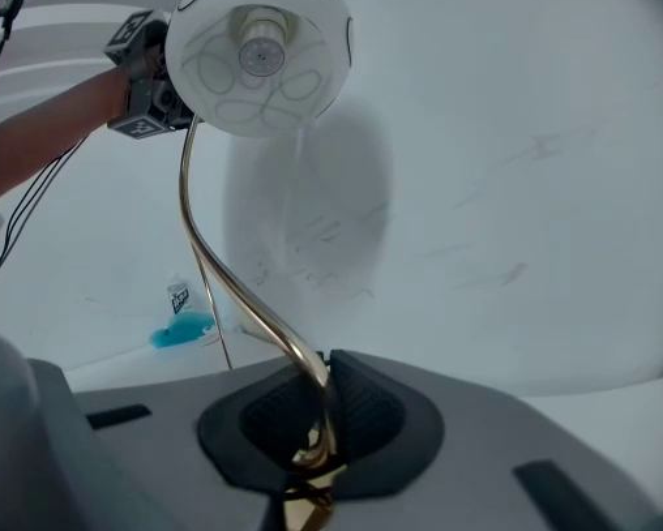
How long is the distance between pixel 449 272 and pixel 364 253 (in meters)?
0.077

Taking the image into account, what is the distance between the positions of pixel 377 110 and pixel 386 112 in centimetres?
1.0

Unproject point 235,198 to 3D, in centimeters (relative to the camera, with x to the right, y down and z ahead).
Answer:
(-17.8, -12.4, 33.2)

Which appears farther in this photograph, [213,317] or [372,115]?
[213,317]

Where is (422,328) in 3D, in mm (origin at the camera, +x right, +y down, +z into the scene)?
(79, 55, 161)

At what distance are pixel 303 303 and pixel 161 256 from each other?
53.7cm

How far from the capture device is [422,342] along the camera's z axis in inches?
6.39

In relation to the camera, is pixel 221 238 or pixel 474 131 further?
pixel 221 238

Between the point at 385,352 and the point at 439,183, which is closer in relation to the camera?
the point at 439,183

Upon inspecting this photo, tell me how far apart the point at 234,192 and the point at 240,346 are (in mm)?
299

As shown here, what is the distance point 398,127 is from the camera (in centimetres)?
14.3

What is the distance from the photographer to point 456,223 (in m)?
0.133

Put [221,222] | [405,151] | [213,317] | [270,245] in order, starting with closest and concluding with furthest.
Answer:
[405,151] < [270,245] < [221,222] < [213,317]

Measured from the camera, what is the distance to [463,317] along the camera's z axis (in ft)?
0.452

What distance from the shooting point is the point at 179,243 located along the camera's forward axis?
522 mm

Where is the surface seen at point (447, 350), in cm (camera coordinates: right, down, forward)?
(9.8, 7.2, 14.8)

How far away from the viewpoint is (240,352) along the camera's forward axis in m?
0.320

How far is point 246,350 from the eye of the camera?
1.085 ft

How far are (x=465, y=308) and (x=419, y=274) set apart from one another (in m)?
0.045

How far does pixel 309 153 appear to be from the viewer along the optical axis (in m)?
0.207

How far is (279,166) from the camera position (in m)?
0.243

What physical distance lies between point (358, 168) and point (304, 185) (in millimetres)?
73

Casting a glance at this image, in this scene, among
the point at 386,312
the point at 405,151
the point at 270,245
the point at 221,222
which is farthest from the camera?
the point at 221,222
